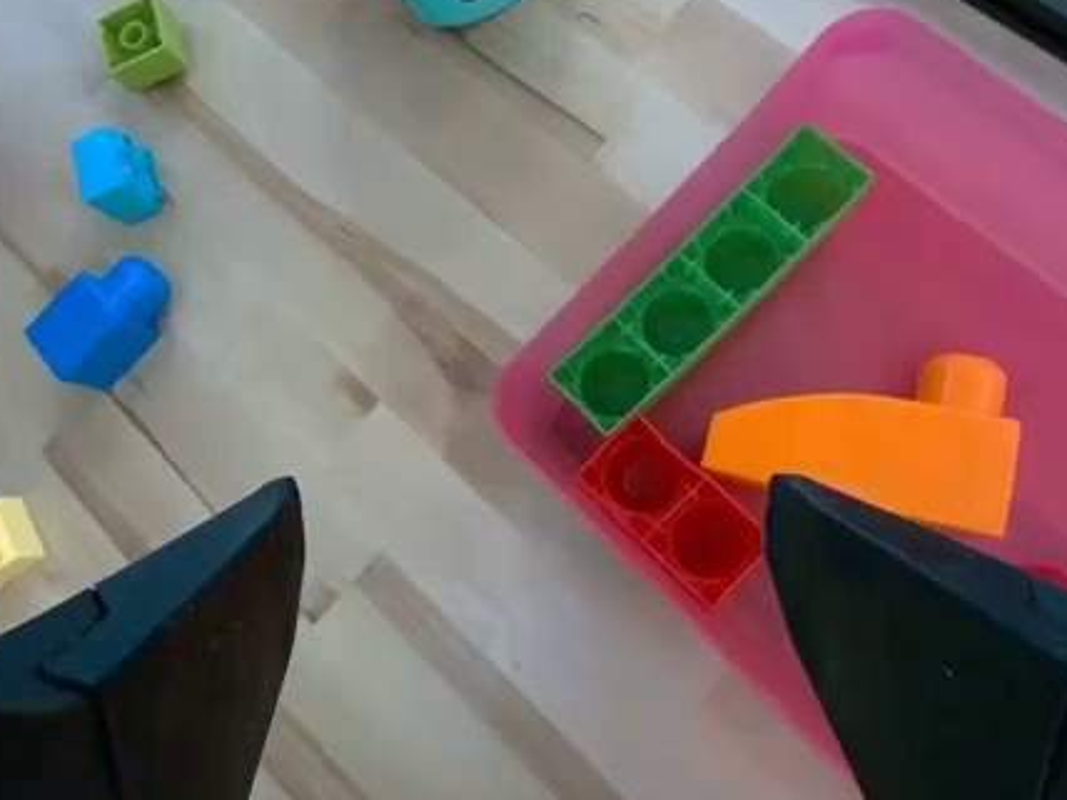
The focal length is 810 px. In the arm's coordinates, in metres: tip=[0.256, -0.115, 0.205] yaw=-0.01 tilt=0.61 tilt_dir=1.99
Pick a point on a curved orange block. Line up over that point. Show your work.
Curved orange block: pixel (916, 454)
Where the gripper would land: (652, 534)
Gap right in the picture ~ 0.085 m
Gap up in the picture ~ 0.025 m
Picture right, in the arm's axes = (cos(yaw), sin(yaw)) = (cos(-0.01), sin(-0.01)) = (1.000, -0.010)
Picture up, in the arm's axes = (-sin(yaw), cos(yaw)) = (0.010, 1.000)
Move = gap right * picture right + gap up * picture up = 0.085 * (1.000, -0.010) + 0.025 * (0.010, 1.000) = (0.085, 0.024) m
Target = tip + move = (0.256, -0.115) + (0.085, 0.024) = (0.341, -0.091) m
Length of the move = sqrt(0.085**2 + 0.024**2) = 0.088 m
Lined up to begin with (within 0.02 m)? 0.088 >= 0.02, so no
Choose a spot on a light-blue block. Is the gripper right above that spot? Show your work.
Light-blue block: pixel (113, 163)
Where the gripper would land: (652, 534)
Gap right in the picture ~ -0.227 m
Gap up in the picture ~ 0.162 m
Picture right, in the arm's axes = (cos(yaw), sin(yaw)) = (cos(-0.01), sin(-0.01)) = (1.000, -0.010)
Picture up, in the arm's axes = (-sin(yaw), cos(yaw)) = (0.010, 1.000)
Move = gap right * picture right + gap up * picture up = -0.227 * (1.000, -0.010) + 0.162 * (0.010, 1.000) = (-0.225, 0.164) m
Target = tip + move = (0.256, -0.115) + (-0.225, 0.164) = (0.031, 0.049) m
Length of the move = sqrt((-0.225)**2 + 0.164**2) = 0.278 m
Lined up (within 0.02 m)? 0.278 >= 0.02, so no
